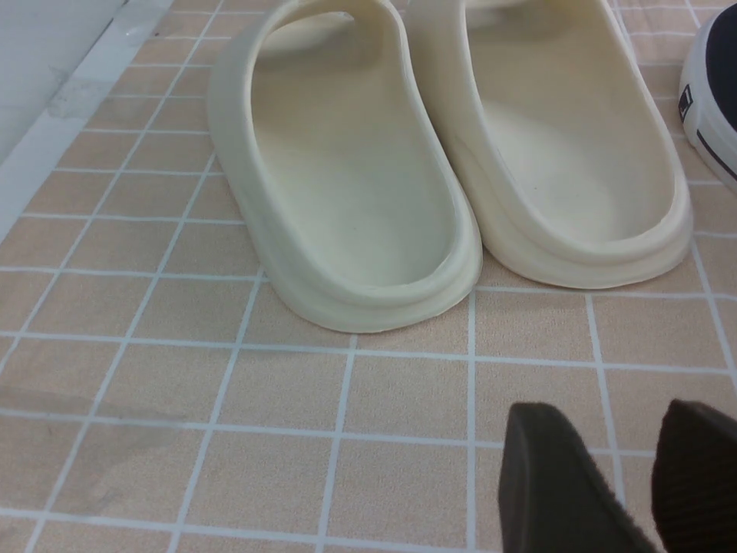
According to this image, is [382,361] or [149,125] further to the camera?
[149,125]

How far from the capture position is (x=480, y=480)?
0.828 ft

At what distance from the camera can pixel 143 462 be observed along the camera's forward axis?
26.7cm

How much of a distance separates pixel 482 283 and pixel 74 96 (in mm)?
330

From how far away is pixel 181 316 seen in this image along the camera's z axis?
1.057 ft

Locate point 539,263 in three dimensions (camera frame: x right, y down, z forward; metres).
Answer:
(0.074, -0.005, 0.306)

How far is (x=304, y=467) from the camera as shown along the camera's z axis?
0.856 feet

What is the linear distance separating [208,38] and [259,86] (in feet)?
0.549

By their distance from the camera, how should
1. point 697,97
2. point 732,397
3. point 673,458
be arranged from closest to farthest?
point 673,458, point 732,397, point 697,97

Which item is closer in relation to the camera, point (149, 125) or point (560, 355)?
point (560, 355)

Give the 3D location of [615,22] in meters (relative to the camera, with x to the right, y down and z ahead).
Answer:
(0.123, -0.127, 0.355)

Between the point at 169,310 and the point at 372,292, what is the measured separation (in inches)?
4.16

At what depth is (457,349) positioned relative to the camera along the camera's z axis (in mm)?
297

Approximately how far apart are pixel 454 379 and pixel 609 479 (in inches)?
2.71

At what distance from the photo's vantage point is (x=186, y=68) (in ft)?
1.640

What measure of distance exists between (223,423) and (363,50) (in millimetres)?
220

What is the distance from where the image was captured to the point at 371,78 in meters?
0.377

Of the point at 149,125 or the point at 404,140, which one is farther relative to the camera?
the point at 149,125

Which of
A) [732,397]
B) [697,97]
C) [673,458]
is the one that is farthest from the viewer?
[697,97]

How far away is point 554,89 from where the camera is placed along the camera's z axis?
1.248ft

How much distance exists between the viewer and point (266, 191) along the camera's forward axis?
0.309 meters

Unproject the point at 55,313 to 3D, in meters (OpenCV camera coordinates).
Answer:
(-0.151, 0.018, 0.330)

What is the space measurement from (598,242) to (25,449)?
10.03 inches
